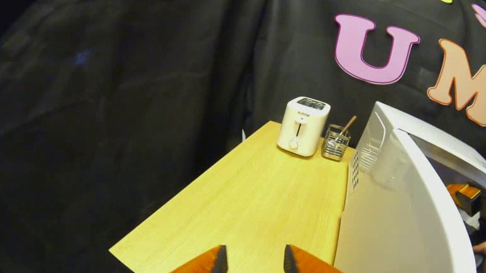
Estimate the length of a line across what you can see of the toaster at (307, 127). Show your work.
Physical size ≈ 12.4 cm
Edges: (283, 120), (322, 132)
Apparent size = sqrt((322 - 283)^2 + (132 - 120)^2) = 41 px
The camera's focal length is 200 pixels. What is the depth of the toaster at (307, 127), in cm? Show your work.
Distance = focal length * physical size / apparent size = 200 * 12.4 / 41 = 60.5 cm
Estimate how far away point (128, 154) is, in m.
0.39
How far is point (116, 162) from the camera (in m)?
0.37
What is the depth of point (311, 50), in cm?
66.1
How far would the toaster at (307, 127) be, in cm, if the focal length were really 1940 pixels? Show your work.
Distance = focal length * physical size / apparent size = 1940 * 12.4 / 41 = 586.7 cm
